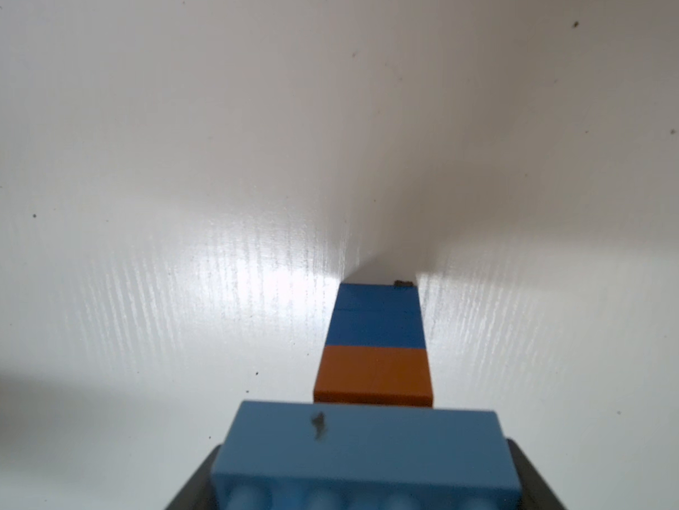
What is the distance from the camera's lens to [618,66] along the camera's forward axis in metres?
0.12

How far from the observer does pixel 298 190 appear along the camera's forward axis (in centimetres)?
14.0

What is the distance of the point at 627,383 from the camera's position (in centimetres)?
15.6

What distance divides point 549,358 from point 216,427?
0.15 metres

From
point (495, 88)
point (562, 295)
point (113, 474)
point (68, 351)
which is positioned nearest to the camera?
point (495, 88)

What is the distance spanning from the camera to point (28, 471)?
0.20 m

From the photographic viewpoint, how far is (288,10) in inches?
4.76

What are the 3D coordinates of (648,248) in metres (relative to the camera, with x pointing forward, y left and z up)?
(0.136, -0.116, 0.002)

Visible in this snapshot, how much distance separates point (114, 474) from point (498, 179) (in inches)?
8.94

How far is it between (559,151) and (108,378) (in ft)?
0.68

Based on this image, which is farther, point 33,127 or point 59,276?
point 59,276

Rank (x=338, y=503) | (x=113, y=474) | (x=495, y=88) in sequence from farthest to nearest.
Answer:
(x=113, y=474), (x=495, y=88), (x=338, y=503)

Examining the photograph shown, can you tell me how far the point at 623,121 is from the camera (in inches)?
4.83

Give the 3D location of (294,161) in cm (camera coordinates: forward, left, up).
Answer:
(13.7, 1.6, 3.1)

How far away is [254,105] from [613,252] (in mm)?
142

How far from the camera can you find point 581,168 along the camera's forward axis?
0.423 ft

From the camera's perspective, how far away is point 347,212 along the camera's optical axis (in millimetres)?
141

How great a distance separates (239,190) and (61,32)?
2.89 inches

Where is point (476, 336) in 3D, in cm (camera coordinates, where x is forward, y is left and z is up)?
(15.4, -5.8, -3.2)

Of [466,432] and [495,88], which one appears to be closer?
[466,432]

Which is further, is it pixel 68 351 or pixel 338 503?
pixel 68 351

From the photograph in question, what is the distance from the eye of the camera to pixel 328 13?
0.12m

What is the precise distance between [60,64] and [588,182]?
7.41 inches
